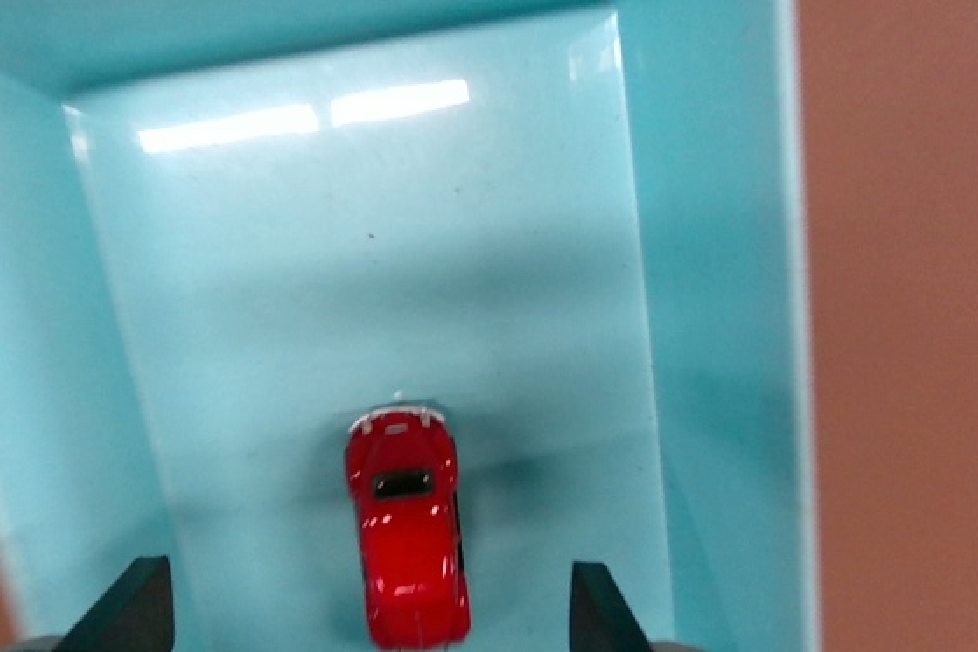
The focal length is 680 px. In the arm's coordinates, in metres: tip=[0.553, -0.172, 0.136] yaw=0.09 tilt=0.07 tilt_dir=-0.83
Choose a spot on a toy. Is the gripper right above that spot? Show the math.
Toy: at (401, 457)
Going straight down, the gripper lands at: (381, 437)
Error right in the image ≈ 0.008 m
Error up in the image ≈ -0.005 m
Image right, in the arm's axes = (cos(yaw), sin(yaw)) = (cos(0.09), sin(0.09)) = (0.996, 0.090)
Image up, in the arm's axes = (-sin(yaw), cos(yaw)) = (-0.090, 0.996)
Move = error right × image right + error up × image up = 0.008 × (0.996, 0.090) + (-0.005) × (-0.090, 0.996) = (0.008, -0.004) m
New position = tip + move = (0.553, -0.172) + (0.008, -0.004) = (0.561, -0.176) m
Distance to move = √(0.008² + (-0.004)²) = 0.009 m
Lined up (within 0.02 m)? 0.009 < 0.02, so yes
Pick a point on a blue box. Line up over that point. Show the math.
Blue box: at (233, 182)
Going straight down, the gripper lands at: (381, 437)
Error right in the image ≈ -0.057 m
Error up in the image ≈ 0.101 m
Image right, in the arm's axes = (cos(yaw), sin(yaw)) = (cos(0.09), sin(0.09)) = (0.996, 0.090)
Image up, in the arm's axes = (-sin(yaw), cos(yaw)) = (-0.090, 0.996)
Move = error right × image right + error up × image up = -0.057 × (0.996, 0.090) + 0.101 × (-0.090, 0.996) = (-0.066, 0.095) m
New position = tip + move = (0.553, -0.172) + (-0.066, 0.095) = (0.487, -0.077) m
Distance to move = √((-0.066)² + 0.095²) = 0.116 m
Lined up to begin with (within 0.02 m)? 0.116 ≥ 0.02, so no
